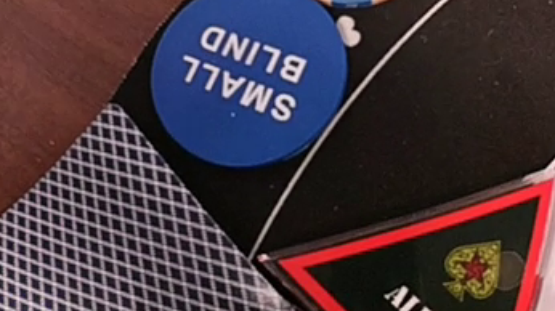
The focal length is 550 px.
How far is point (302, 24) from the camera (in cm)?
13.2
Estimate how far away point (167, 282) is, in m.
0.118
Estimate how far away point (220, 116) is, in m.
0.127
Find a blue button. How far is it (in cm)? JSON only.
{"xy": [247, 72], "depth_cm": 13.0}
